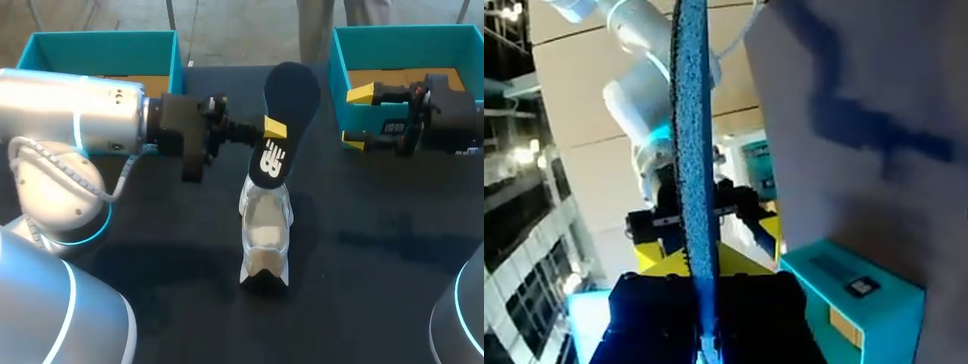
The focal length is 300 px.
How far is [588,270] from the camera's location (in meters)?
7.275

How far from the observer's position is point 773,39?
737 mm

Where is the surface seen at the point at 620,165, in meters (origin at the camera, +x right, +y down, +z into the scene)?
(-0.798, -0.113, 2.177)

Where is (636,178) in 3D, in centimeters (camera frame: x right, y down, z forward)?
(-69.5, -1.0, 225.8)

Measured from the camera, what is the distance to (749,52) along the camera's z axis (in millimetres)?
930

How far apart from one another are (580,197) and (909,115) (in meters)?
2.324

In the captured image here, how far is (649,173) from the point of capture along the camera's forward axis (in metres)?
0.380

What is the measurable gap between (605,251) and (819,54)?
2.397 metres

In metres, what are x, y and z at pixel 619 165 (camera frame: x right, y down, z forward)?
(-0.809, -0.112, 2.174)

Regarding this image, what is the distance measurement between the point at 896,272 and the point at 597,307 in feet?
4.718

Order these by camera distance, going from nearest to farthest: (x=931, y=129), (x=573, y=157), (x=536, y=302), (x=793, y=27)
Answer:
(x=931, y=129) → (x=793, y=27) → (x=573, y=157) → (x=536, y=302)

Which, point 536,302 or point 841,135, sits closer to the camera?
point 841,135

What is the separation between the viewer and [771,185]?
198.7cm

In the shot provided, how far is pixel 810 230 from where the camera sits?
2.779 feet

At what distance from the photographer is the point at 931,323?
39.9 centimetres

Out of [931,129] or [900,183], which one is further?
[900,183]

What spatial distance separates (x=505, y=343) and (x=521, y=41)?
674.5 centimetres

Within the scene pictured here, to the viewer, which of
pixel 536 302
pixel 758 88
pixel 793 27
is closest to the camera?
pixel 793 27

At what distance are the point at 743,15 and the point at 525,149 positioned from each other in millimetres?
6606

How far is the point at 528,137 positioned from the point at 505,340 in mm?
4817

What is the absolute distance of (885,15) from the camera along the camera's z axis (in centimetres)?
35.2

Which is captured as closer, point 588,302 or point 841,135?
point 841,135

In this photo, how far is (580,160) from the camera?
81.63 inches
